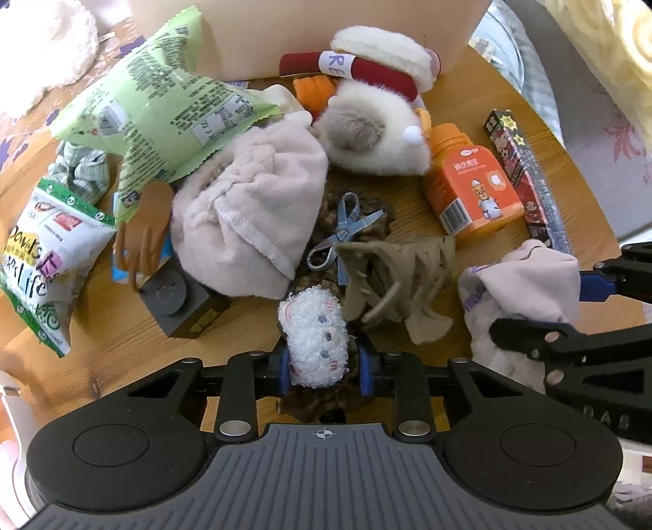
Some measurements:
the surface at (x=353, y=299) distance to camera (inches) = 4.9
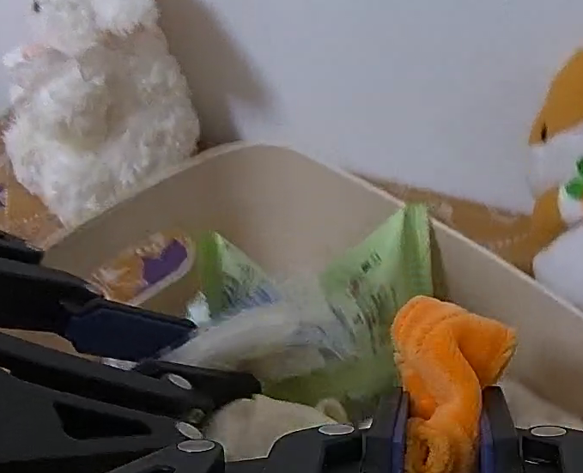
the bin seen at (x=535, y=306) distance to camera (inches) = 9.2
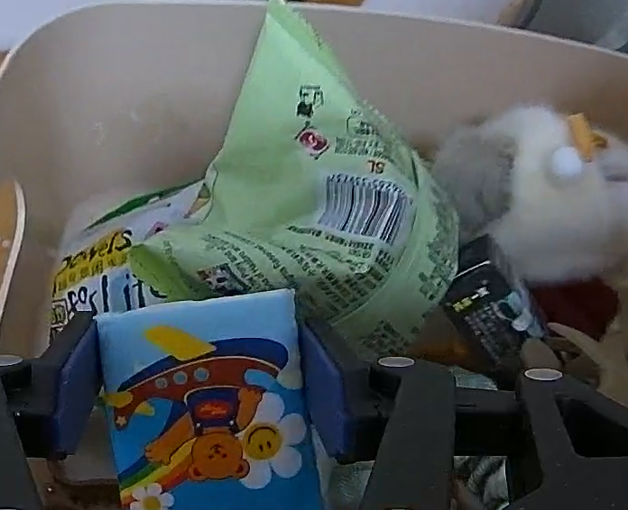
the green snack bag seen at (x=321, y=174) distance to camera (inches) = 7.4
